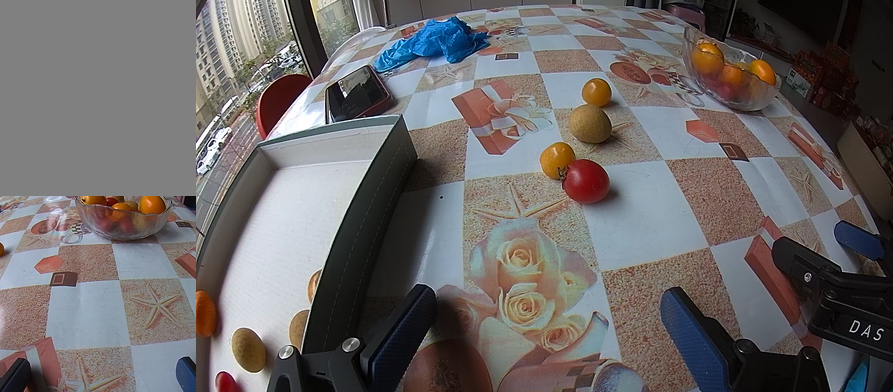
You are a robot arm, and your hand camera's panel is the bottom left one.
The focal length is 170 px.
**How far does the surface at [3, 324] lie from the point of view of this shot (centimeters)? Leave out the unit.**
13

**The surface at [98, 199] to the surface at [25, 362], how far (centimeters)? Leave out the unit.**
19

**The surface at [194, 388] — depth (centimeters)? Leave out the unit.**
7

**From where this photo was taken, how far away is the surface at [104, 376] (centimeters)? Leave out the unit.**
10

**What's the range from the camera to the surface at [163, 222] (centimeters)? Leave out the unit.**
19

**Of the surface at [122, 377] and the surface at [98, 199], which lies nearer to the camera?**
surface at [122, 377]

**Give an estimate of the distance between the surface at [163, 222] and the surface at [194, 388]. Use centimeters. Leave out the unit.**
18

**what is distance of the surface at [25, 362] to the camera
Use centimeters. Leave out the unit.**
10

